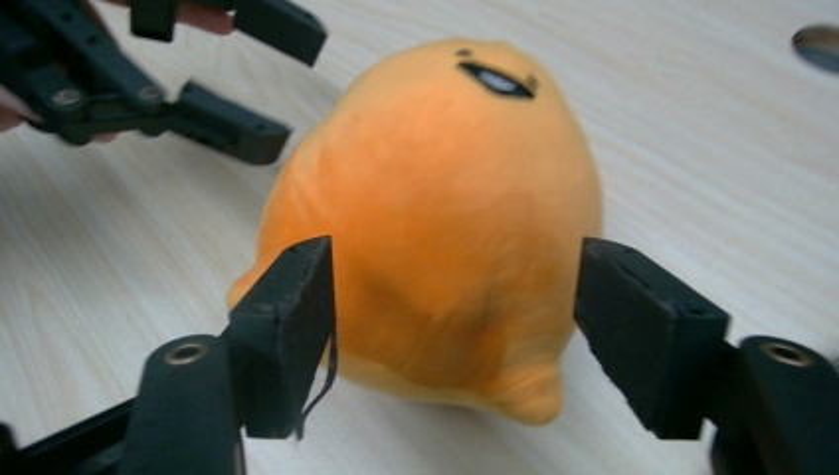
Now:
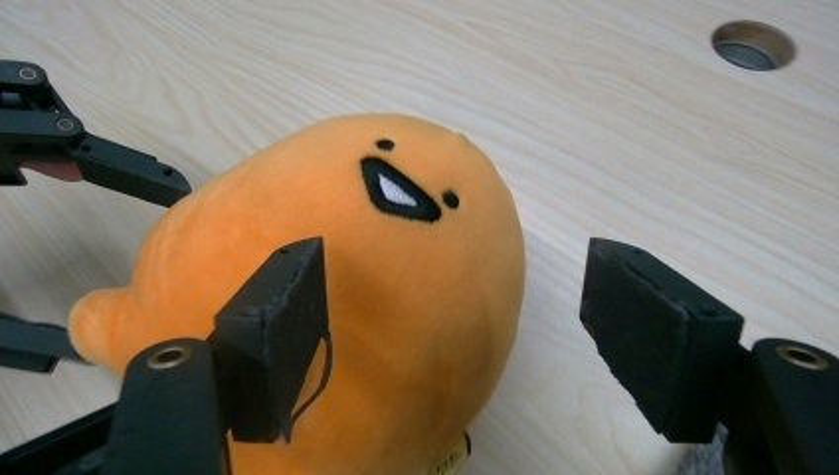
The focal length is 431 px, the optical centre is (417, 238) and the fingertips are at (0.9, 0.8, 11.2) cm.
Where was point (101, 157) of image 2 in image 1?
[209, 109]
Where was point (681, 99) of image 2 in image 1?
[759, 101]
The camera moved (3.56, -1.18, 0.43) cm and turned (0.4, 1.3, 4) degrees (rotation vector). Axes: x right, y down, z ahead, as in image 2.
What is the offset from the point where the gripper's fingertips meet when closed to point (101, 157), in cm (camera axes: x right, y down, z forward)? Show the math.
Same point in image 1: (209, 109)
Lens distortion: small
Without the rotation = (209, 109) rotated by (-0.4, -1.3, -4) degrees = (189, 126)
Disparity in x = 189 - 101 = 88 px
Pixels from centre = 189 - 417 = -228 px
Depth = (focal length * move right - pixels from centre * move ahead) / disparity = (431 * 3.56 - (-228) * 0.43) / 88 = (1534.36 - (-98.04)) / 88 = 1632.4 / 88 = 18.6 cm
Right of the camera = (x - centre x) * depth / focal length = (101 - 417) * 18.6 / 431 = -13.6 cm
Down from the camera = (y - centre y) * depth / focal length = (157 - 238) * 18.6 / 431 = -3.5 cm
From the fingertips = (right, down, depth) - fingertips = (-13.6, -3.5, 18.6) - (0.9, 0.8, 11.2) = (-14.5, -4.3, 7.4) cm
Between the fingers? no
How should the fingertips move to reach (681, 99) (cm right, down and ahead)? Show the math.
Same point in image 1: (759, 101)
Lens distortion: small
Without the rotation = (759, 101) rotated by (-0.4, -1.3, -4) degrees = (733, 84)
Disparity in x = 733 - 681 = 52 px
Pixels from centre = 733 - 417 = 316 px
Depth = (focal length * move right - pixels from centre * move ahead) / disparity = (431 * 3.56 - 316 * 0.43) / 52 = (1534.36 - 135.88) / 52 = 1398.48 / 52 = 26.9 cm
Right of the camera ≈ 16.6 cm
Down from the camera ≈ -8.8 cm
From the fingertips = (right, down, depth) - fingertips = (16.6, -8.8, 26.9) - (0.9, 0.8, 11.2) = (15.7, -9.6, 15.7) cm
Between the fingers? no
